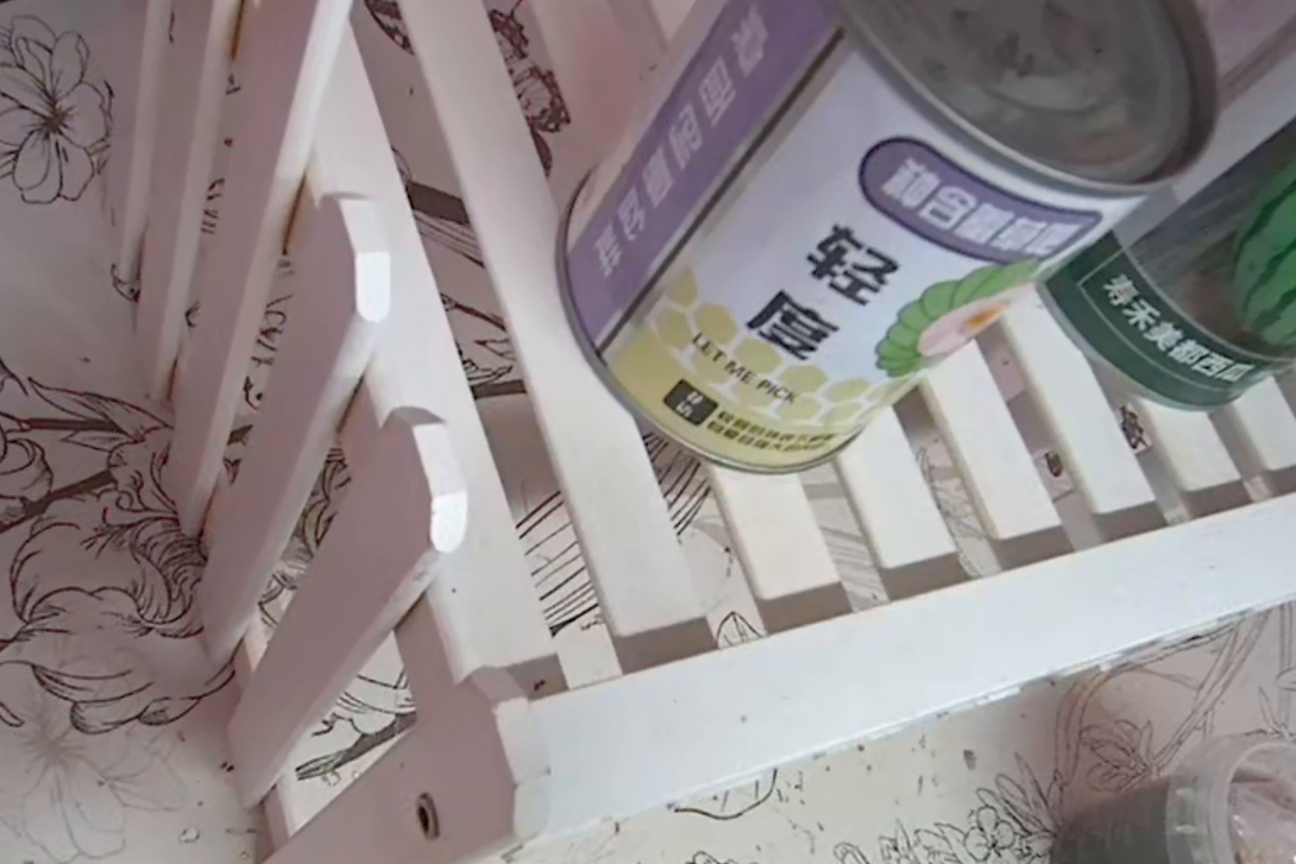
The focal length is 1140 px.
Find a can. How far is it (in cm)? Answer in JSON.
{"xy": [938, 76], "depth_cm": 15.2}
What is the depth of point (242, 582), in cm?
26.4
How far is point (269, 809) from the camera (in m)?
0.298
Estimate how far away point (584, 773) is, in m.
0.177
